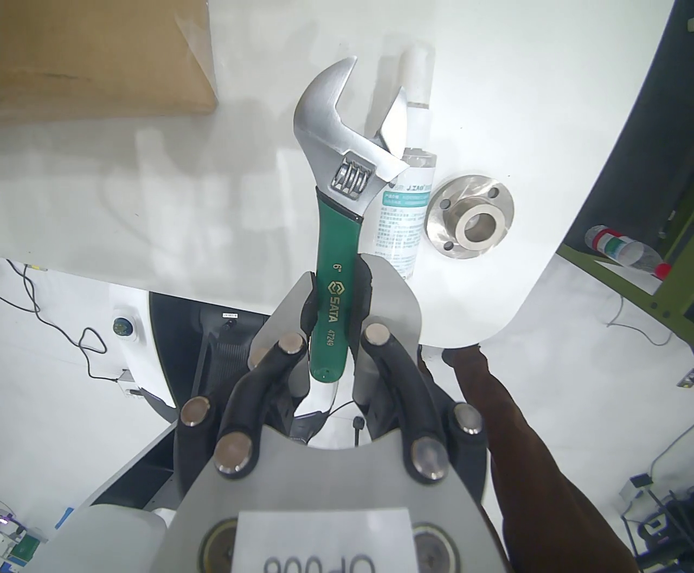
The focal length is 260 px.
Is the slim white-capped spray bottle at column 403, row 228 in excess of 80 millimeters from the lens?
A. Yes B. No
A
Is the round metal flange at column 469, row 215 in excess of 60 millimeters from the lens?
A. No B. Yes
B
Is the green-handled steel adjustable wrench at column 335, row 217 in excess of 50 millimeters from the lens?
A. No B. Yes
B
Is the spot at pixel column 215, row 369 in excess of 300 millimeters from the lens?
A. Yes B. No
A
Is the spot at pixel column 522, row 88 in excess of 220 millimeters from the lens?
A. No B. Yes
A
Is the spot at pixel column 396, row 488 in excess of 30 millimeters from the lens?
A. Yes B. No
A
